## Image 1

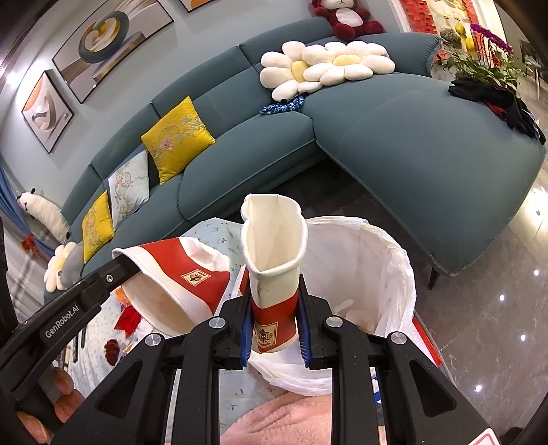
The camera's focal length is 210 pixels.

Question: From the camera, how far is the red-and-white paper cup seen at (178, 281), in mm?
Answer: roughly 122 millimeters

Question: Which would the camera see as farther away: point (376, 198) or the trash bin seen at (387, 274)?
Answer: point (376, 198)

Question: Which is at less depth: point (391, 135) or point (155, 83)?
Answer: point (391, 135)

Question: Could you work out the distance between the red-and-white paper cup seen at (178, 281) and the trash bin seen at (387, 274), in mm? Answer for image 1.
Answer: roughly 253 millimeters

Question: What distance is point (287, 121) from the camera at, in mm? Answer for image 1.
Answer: roughly 837 millimeters

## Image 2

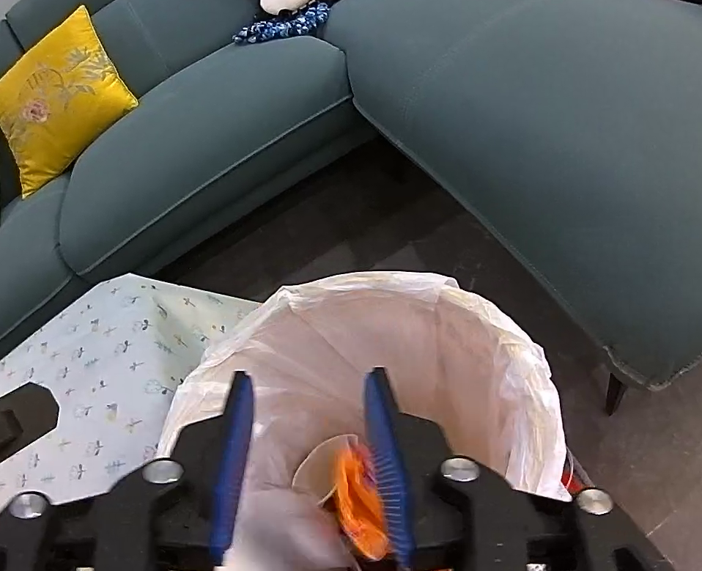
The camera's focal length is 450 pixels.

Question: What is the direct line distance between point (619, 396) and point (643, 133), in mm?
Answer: roughly 387 millimeters

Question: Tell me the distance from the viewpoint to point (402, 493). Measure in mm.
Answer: roughly 80 millimeters

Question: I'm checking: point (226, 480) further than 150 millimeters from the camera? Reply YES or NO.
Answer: NO

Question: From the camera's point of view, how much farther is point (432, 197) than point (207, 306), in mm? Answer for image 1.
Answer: roughly 212 millimeters

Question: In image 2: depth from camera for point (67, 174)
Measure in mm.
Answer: roughly 1002 millimeters

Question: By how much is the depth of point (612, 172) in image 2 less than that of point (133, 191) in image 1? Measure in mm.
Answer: 675 millimeters

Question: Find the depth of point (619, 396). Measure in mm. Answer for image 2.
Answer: roughly 576 millimeters

